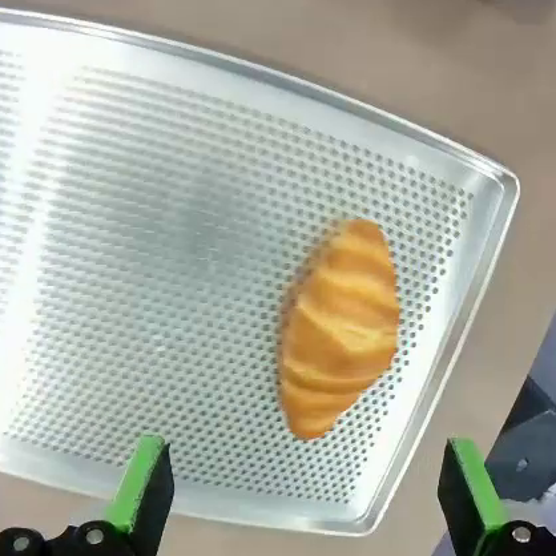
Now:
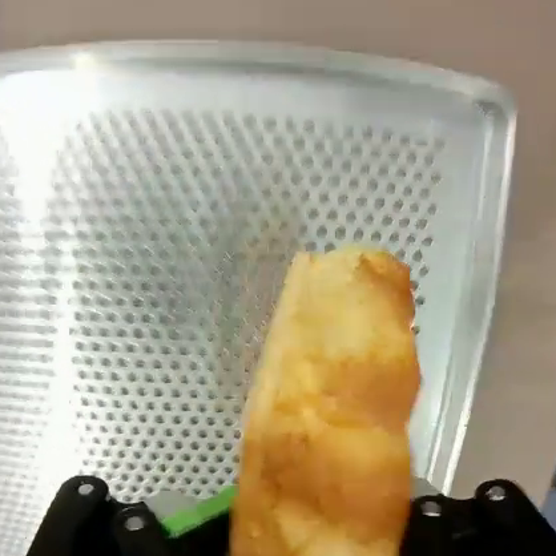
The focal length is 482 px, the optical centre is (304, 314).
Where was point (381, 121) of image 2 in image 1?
[439, 177]
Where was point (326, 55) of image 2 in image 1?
[418, 127]
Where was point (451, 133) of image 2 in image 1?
[478, 194]
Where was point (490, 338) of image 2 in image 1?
[470, 331]
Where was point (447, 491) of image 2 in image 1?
[421, 434]
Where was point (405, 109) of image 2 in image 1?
[455, 173]
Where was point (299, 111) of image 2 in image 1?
[394, 158]
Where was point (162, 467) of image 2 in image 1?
[232, 378]
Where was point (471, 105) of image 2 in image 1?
[494, 180]
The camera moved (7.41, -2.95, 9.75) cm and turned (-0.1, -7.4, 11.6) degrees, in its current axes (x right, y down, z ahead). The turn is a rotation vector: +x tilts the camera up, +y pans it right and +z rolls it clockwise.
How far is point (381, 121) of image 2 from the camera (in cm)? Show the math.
In image 1: (439, 177)
Lens distortion: too large to triangulate
Estimated depth ≈ 18.8 cm
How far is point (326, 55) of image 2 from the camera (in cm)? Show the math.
In image 1: (418, 127)
Lens distortion: too large to triangulate
Estimated depth ≈ 17.7 cm
